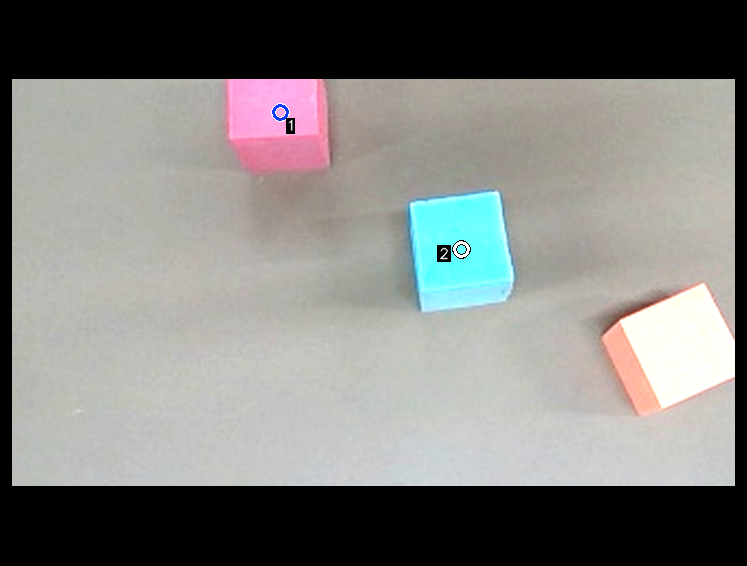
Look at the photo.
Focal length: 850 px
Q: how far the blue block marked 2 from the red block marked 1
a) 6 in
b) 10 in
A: a) 6 in
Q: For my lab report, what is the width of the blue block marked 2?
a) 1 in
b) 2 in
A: b) 2 in
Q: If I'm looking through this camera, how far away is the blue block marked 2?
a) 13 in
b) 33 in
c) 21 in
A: c) 21 in
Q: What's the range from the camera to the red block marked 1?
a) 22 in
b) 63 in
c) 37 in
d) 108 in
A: a) 22 in
